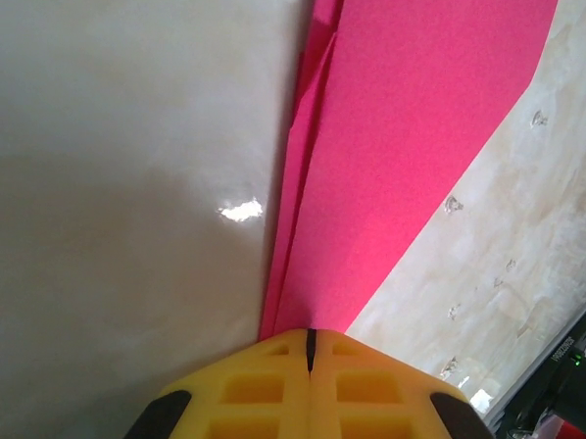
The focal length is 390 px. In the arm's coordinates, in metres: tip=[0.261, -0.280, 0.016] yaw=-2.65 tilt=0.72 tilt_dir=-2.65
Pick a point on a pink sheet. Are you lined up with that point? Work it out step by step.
Pink sheet: at (434, 57)
Spot straight below the gripper: (303, 344)
Error right in the image ~ 0.036 m
Error up in the image ~ 0.066 m
Image right, in the arm's axes = (cos(yaw), sin(yaw)) = (cos(-2.65), sin(-2.65)) = (-0.882, -0.472)
Image up, in the arm's axes = (-sin(yaw), cos(yaw)) = (0.472, -0.882)
Move = error right * image right + error up * image up = 0.036 * (-0.882, -0.472) + 0.066 * (0.472, -0.882) = (-0.001, -0.075) m
Target = tip + move = (0.261, -0.280) + (-0.001, -0.075) = (0.260, -0.355) m
Length of the move = sqrt((-0.001)**2 + (-0.075)**2) = 0.075 m
Lined up (within 0.02 m)? 0.075 >= 0.02, so no
